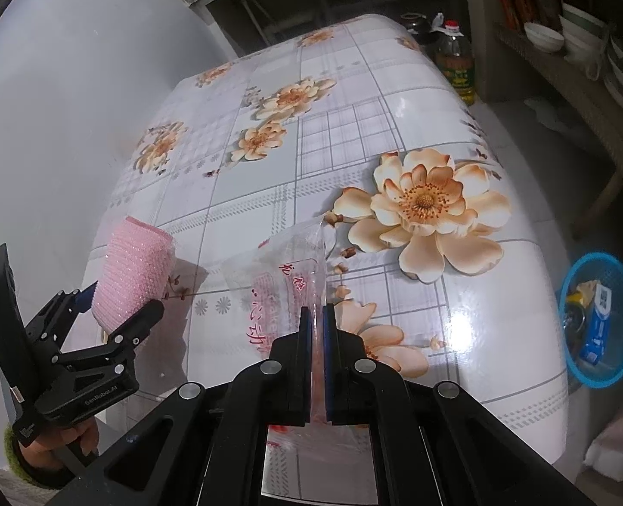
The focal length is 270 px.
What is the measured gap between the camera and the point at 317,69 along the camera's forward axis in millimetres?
326

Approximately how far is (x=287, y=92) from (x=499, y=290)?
34.2 cm

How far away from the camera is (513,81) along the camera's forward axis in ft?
1.972

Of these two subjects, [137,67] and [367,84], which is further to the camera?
[137,67]

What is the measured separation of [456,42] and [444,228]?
2.902 feet

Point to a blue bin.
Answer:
(600, 319)

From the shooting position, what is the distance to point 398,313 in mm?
150

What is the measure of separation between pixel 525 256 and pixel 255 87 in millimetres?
426

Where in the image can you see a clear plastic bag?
[281,286]

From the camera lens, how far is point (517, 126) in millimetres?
647

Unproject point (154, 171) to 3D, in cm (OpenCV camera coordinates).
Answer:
(-25.9, -13.3, 36.7)

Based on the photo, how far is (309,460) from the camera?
12.7 cm

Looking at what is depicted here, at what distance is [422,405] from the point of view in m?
0.063

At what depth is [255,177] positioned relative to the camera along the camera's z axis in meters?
0.253

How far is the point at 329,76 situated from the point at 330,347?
34.6 cm

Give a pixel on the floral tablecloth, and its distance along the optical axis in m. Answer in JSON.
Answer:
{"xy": [357, 97], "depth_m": 0.257}

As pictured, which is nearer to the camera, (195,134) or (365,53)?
(365,53)

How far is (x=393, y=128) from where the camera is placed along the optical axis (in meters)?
0.216

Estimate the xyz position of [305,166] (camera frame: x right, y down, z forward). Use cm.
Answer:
(-0.5, -7.9, 23.4)

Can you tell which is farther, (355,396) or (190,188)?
(190,188)
